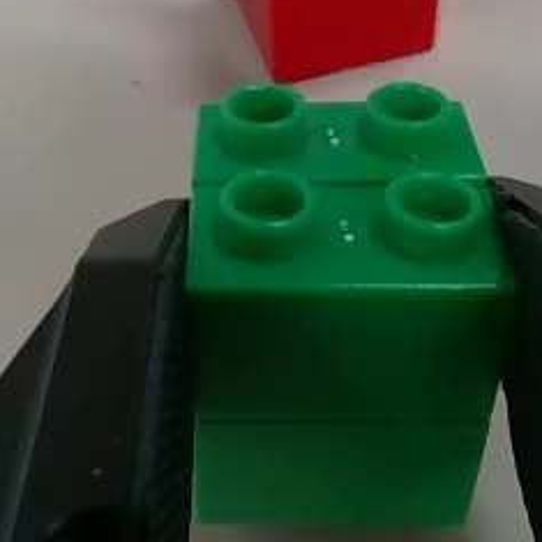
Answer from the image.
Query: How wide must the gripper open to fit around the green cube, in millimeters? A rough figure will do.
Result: 29 mm or so.
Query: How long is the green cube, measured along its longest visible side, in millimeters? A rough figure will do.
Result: Somewhere around 47 mm.
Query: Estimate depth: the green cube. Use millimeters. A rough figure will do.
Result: Looks like 83 mm.
